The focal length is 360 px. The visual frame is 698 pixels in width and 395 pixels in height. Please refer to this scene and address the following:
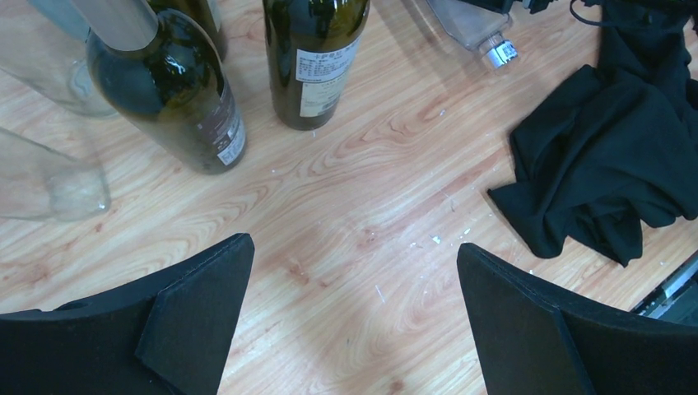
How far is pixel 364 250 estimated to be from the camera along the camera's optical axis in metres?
0.41

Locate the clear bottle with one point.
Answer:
[471, 20]

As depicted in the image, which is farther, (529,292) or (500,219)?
(500,219)

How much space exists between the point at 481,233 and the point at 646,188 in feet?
0.62

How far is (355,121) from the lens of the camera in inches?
16.85

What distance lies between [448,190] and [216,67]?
302 millimetres

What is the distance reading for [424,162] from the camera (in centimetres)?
43.7

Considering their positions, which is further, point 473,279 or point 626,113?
point 626,113

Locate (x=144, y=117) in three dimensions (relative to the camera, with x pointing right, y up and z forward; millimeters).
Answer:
(-127, 51, 212)

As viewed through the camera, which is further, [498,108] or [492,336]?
[498,108]

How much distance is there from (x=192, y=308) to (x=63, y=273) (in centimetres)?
35.9

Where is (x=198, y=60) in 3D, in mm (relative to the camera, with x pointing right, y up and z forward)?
(-93, 84, 210)

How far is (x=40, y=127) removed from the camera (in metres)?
0.36

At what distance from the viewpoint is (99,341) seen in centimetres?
6.2

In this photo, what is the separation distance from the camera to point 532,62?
48.4 centimetres

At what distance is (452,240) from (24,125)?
0.48 meters

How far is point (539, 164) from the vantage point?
43.6 centimetres

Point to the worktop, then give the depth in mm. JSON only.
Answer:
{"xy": [361, 181], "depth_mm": 420}

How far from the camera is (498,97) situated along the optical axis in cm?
46.8
